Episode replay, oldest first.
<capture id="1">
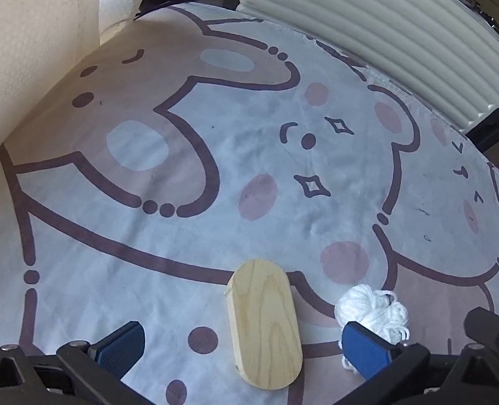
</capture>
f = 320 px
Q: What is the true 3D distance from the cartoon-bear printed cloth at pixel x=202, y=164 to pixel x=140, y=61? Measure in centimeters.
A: Around 16.8 cm
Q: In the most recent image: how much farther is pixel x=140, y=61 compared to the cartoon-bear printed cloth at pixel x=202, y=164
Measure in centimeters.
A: Around 5.3 cm
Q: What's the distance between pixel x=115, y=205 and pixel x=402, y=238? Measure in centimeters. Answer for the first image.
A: Around 27.6 cm
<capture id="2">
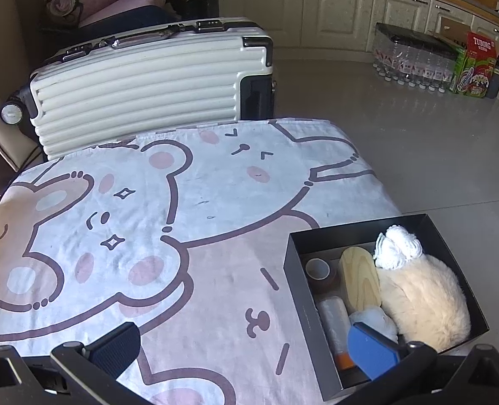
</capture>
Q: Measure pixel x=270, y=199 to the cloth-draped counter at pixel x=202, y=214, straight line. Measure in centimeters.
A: Around 10.5 cm
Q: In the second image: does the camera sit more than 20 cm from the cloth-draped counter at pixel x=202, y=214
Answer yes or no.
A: Yes
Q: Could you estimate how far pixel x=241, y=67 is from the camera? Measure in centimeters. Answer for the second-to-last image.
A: Around 35.4 cm
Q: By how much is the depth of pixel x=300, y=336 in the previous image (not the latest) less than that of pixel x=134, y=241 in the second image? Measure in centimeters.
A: 19.8 cm
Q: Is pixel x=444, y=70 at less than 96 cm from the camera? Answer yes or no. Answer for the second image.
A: No
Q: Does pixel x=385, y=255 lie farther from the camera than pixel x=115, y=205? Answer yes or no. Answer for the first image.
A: Yes
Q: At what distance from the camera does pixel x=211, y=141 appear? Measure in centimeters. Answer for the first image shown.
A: Around 28.9 cm
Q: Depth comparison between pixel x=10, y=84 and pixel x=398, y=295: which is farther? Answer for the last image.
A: Pixel x=10, y=84
